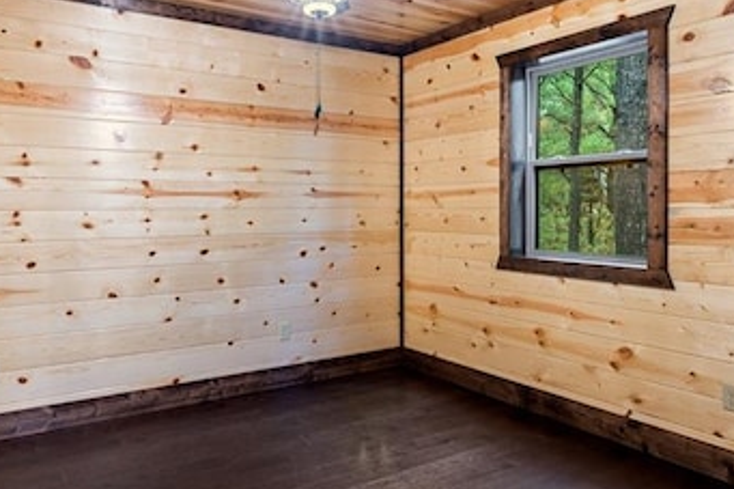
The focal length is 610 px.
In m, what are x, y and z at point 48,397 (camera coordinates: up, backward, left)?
(-0.86, -3.47, 1.82)

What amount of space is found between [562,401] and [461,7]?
2.48 metres

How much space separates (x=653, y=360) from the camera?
124 inches

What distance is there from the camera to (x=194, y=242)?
12.8 ft

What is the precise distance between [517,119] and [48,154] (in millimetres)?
2845

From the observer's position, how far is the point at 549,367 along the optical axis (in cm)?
369

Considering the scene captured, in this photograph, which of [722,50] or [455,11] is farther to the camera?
[455,11]

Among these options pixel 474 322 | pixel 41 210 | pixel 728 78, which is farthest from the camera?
pixel 474 322

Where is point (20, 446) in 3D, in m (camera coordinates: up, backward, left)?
(-1.06, -3.24, 1.84)

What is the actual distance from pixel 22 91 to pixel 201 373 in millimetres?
2002

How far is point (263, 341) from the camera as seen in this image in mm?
4184

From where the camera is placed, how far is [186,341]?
3.90 meters

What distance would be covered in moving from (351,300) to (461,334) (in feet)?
2.78

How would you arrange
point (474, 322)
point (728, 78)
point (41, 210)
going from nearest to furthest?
point (728, 78) → point (41, 210) → point (474, 322)

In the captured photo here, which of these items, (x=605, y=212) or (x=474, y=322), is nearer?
(x=605, y=212)

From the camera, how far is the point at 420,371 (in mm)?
4677

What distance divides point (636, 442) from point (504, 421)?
2.35ft

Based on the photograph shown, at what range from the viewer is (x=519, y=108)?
390cm

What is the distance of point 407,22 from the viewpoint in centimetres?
409

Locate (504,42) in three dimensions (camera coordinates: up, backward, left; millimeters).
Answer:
(1306, -3852, -880)

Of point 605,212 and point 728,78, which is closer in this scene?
point 728,78

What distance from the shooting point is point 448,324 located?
14.5 ft

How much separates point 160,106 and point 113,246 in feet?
2.98
